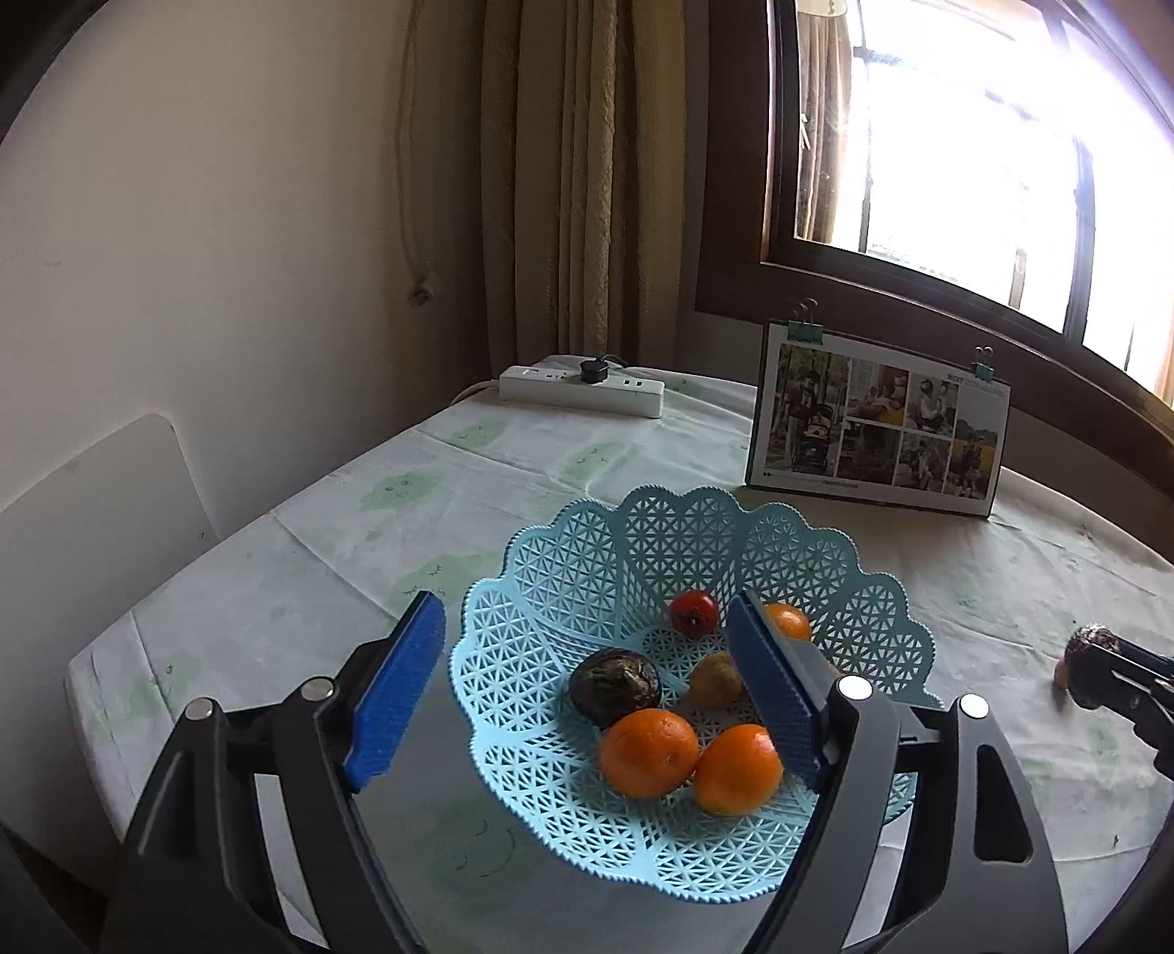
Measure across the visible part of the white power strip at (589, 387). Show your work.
Actual size ≈ 18.3 cm
Opposite edges: (501, 376), (662, 396)
Size in the image = √((662 − 501)² + (396 − 376)²) = 162 px
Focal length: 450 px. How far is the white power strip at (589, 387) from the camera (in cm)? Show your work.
Distance from the camera = focal length × actual size / size in the image = 450 × 18.3 / 162 = 50.8 cm
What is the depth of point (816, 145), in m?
0.69
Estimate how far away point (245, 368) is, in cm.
47.5
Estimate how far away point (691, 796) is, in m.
0.15
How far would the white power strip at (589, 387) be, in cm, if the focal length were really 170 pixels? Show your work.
Distance from the camera = focal length × actual size / size in the image = 170 × 18.3 / 162 = 19.2 cm
